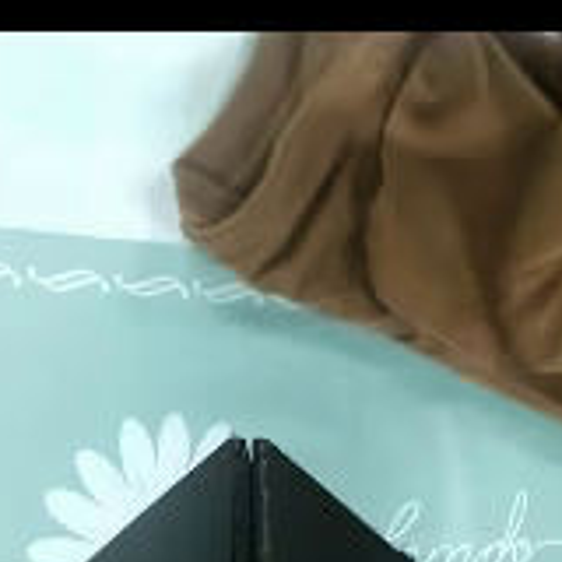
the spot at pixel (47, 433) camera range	13.0 inches
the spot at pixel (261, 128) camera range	14.8 inches
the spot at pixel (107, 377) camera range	13.4 inches
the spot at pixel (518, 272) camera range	16.1 inches
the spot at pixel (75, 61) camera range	13.7 inches
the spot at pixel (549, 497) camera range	16.9 inches
